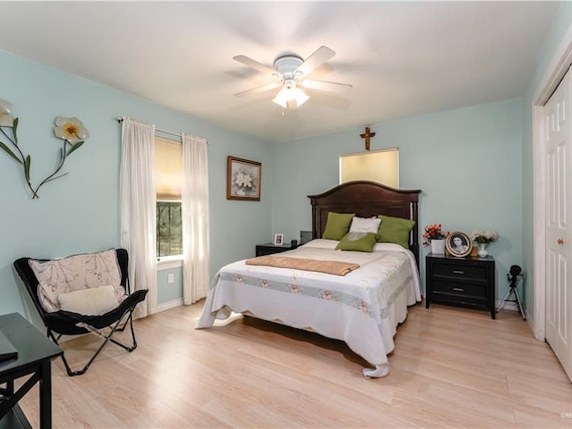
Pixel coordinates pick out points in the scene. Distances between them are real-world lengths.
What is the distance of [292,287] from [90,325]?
62.0 inches

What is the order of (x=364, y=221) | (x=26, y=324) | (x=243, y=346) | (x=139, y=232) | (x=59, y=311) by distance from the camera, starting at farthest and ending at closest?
(x=364, y=221)
(x=139, y=232)
(x=243, y=346)
(x=59, y=311)
(x=26, y=324)

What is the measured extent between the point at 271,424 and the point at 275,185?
4.06m

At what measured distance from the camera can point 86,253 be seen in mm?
2848

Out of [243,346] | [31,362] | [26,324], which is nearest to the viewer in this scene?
[31,362]

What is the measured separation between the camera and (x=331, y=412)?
166 centimetres

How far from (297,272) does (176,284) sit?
1.96 metres

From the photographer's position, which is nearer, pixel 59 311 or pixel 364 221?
pixel 59 311

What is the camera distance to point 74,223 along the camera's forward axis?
110 inches

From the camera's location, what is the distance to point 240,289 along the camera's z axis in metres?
2.78

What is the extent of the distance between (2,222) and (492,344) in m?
4.20

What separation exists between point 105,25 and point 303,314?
2.63 m

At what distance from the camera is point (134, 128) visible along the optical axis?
10.6ft

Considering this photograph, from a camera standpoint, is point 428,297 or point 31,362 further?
point 428,297

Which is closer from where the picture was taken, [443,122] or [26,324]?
[26,324]

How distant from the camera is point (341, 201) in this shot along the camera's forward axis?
4.35 metres

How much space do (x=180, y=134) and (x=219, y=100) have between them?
2.50ft

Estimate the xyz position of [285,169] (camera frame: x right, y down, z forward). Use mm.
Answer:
(0, -812, 5144)

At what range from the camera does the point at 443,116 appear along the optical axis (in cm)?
368

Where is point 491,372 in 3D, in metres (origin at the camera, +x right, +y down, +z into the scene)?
(1.48, 1.13, 1.99)

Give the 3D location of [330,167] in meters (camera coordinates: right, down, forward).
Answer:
(0.74, -0.77, 4.64)

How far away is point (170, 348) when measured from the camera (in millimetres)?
2522

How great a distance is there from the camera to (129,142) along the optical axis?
3.17 metres
